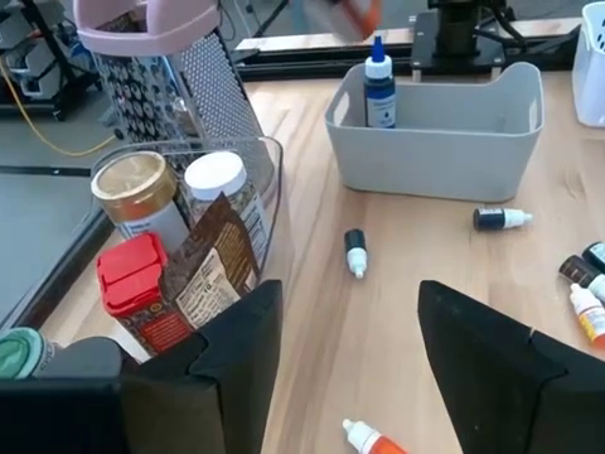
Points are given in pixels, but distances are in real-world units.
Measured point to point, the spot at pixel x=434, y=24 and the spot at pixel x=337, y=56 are 0.162 meters apart.
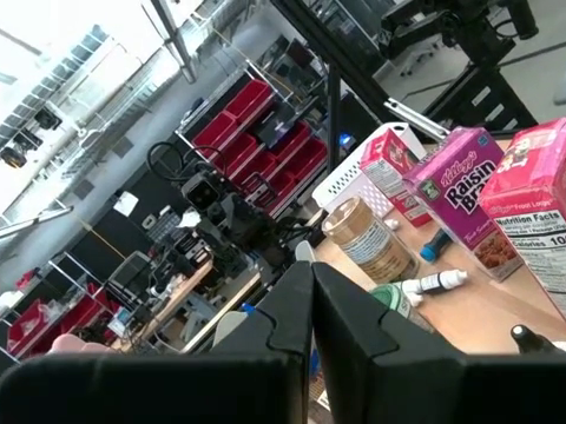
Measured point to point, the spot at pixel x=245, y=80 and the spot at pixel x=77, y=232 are 2.584 meters apart.
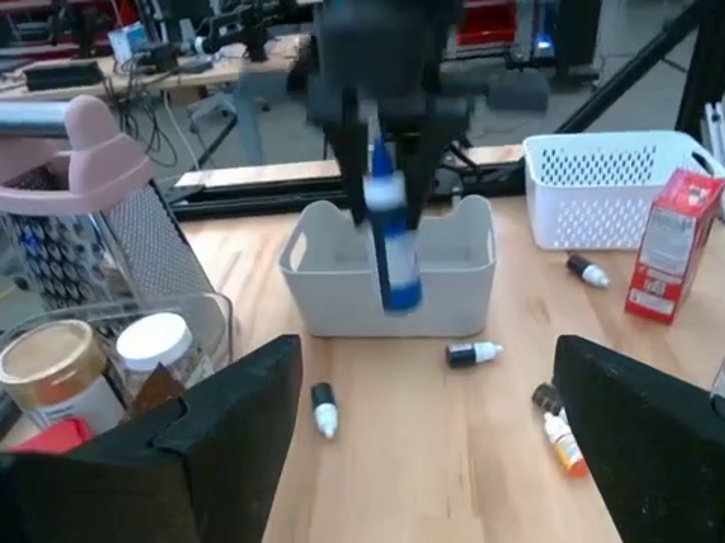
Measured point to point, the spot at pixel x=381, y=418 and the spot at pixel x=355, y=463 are 0.043 meters apart.
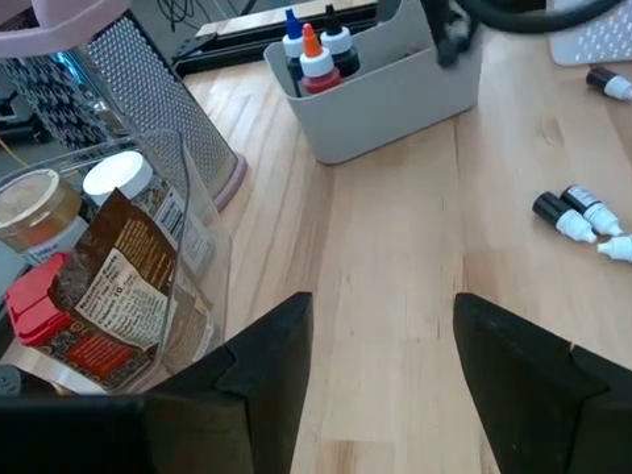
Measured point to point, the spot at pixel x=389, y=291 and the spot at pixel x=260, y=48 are 0.454 meters apart.
